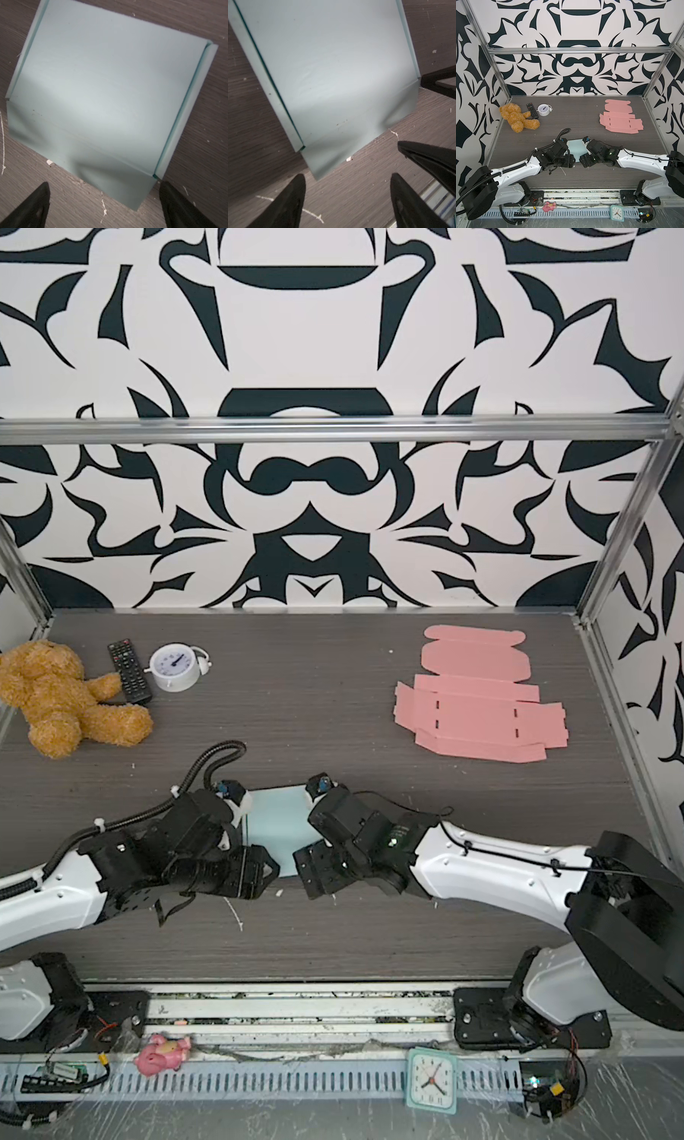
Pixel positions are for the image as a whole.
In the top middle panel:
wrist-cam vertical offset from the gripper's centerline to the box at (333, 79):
2.4 inches up
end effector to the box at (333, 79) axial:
1.6 inches
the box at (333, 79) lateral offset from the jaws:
0.4 inches left
